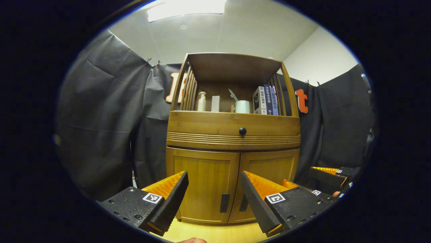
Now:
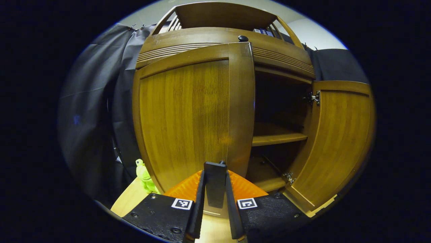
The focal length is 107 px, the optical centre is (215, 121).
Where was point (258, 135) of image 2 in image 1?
hidden
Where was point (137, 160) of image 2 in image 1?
hidden
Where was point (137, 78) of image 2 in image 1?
[171, 154]
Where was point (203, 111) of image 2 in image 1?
[213, 185]
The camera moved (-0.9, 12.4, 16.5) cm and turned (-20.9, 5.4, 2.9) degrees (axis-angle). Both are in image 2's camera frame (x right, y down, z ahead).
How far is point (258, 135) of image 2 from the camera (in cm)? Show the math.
In image 1: hidden, so can't triangulate
Depth by eye ~ 30.4 cm
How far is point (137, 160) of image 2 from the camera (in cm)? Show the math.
In image 1: hidden, so can't triangulate
Depth by eye ~ 38.7 cm
